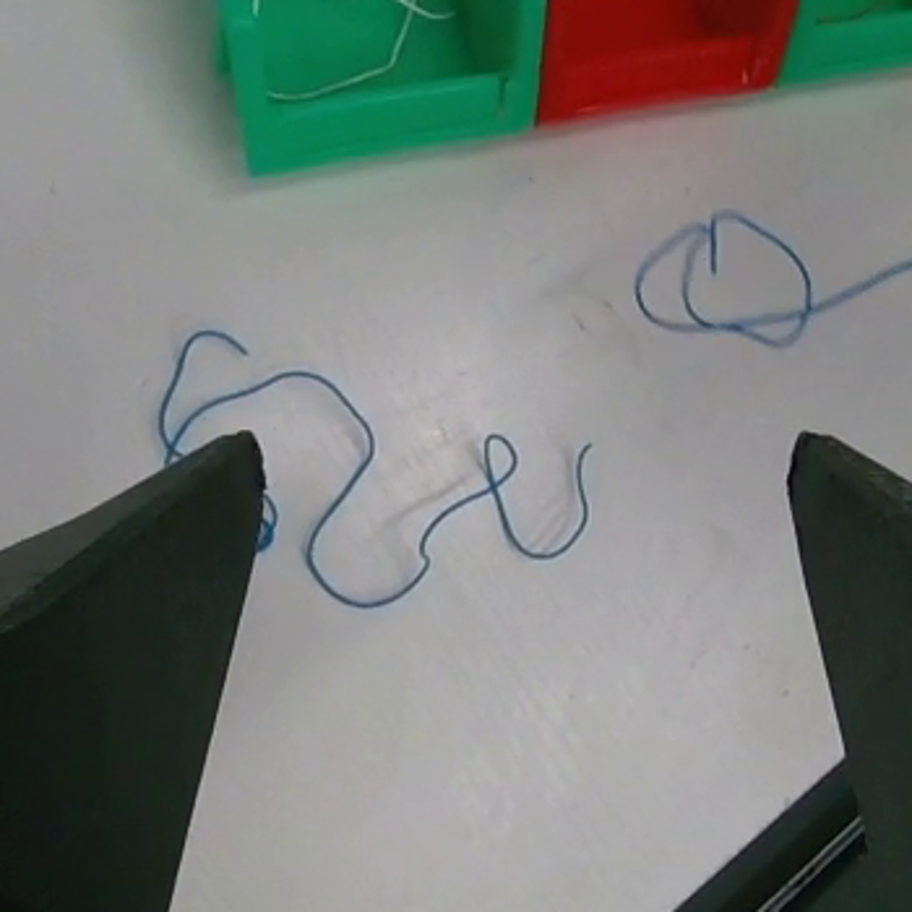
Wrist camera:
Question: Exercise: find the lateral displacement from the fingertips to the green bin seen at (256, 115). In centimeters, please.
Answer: The left-right offset of the green bin seen at (256, 115) with respect to the end effector is 10.2 centimetres to the left.

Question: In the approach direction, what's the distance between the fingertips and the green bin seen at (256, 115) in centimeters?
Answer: Along where the gripper points, the separation between its tips and the green bin seen at (256, 115) is 22.1 centimetres.

